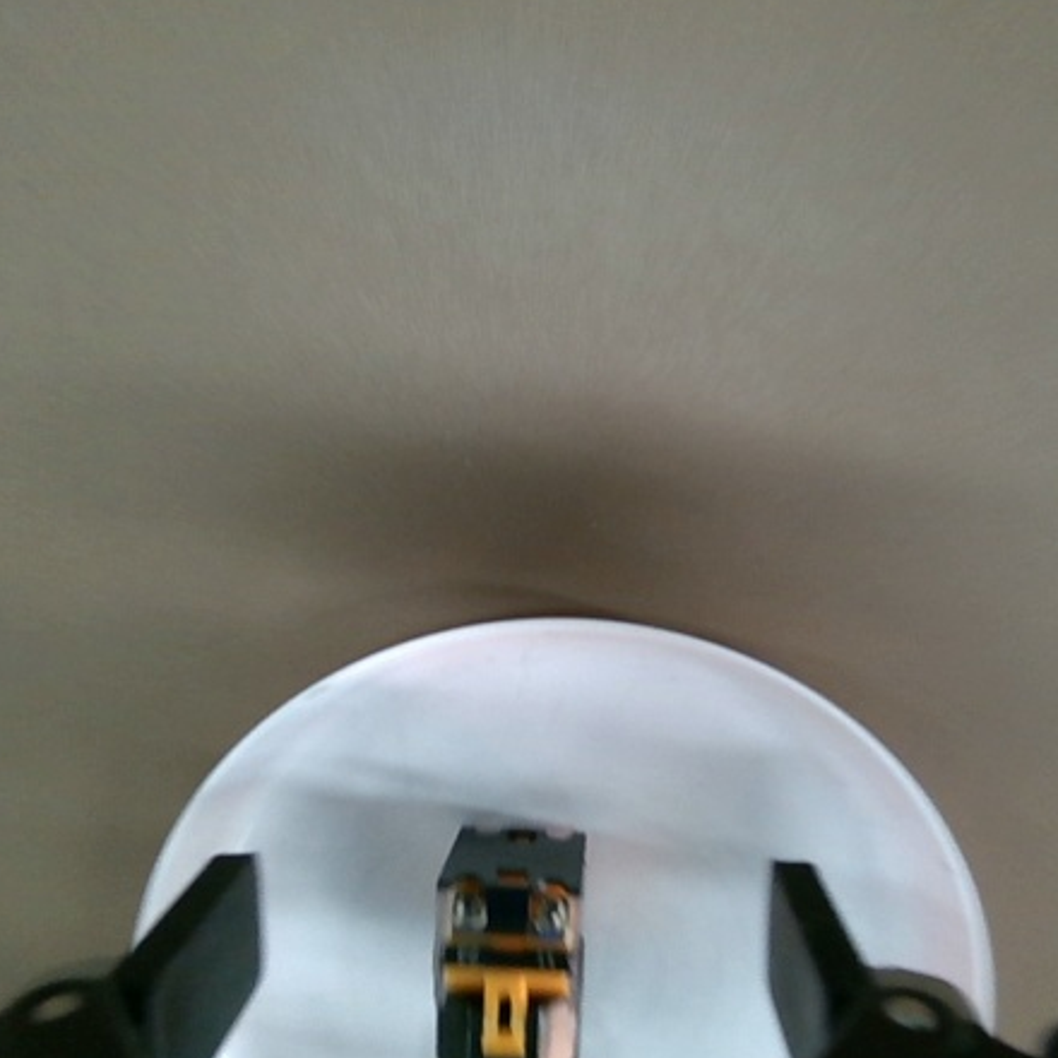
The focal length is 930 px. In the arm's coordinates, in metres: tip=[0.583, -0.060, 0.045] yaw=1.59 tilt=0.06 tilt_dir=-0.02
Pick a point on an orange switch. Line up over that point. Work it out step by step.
Orange switch: pixel (508, 967)
Going straight down, the gripper lands at: (532, 785)
Gap right in the picture ≈ -0.004 m
Gap up in the picture ≈ -0.022 m
Picture right, in the arm's axes = (cos(yaw), sin(yaw)) = (cos(1.59), sin(1.59)) = (-0.019, 1.000)
Picture up, in the arm's axes = (-sin(yaw), cos(yaw)) = (-1.000, -0.019)
Move = gap right · picture right + gap up · picture up = -0.004 · (-0.019, 1.000) + (-0.022) · (-1.000, -0.019) = (0.022, -0.004) m
New position = tip + move = (0.583, -0.060) + (0.022, -0.004) = (0.605, -0.064) m
Length of the move = √(0.022² + (-0.004)²) = 0.022 m
Lined up to begin with (within 0.02 m)? 0.022 ≥ 0.02, so no
